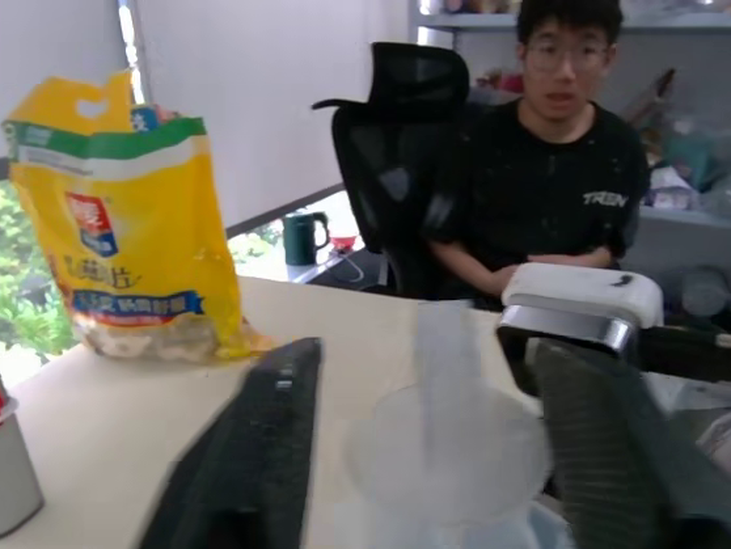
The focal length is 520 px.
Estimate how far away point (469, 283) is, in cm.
102.0
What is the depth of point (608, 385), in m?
0.081
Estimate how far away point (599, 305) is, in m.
0.149
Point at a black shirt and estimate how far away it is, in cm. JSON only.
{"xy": [561, 193], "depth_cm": 95.3}
